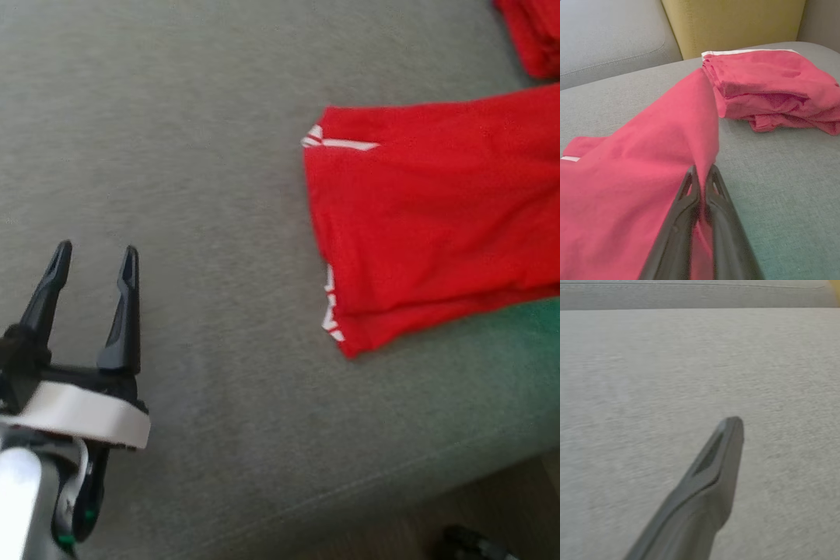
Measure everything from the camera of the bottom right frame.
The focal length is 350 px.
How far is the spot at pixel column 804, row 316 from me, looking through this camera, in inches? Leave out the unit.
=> 13.9
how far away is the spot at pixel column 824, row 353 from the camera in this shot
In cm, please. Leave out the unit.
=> 27.4
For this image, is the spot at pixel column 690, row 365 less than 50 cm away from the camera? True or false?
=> true
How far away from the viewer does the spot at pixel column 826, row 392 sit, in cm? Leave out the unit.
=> 22.8
